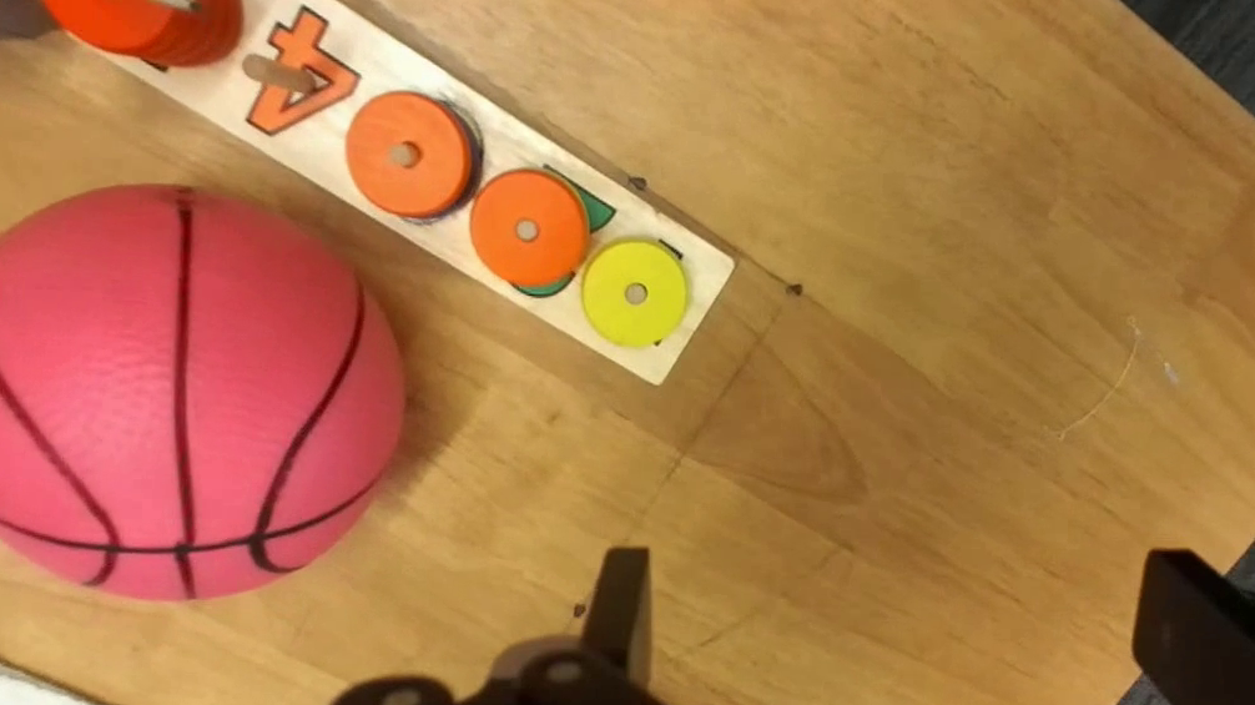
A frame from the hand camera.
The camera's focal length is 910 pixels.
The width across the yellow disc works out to thirty-seven millimetres.
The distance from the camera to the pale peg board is three hundred twenty-three millimetres.
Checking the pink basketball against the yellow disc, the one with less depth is the pink basketball.
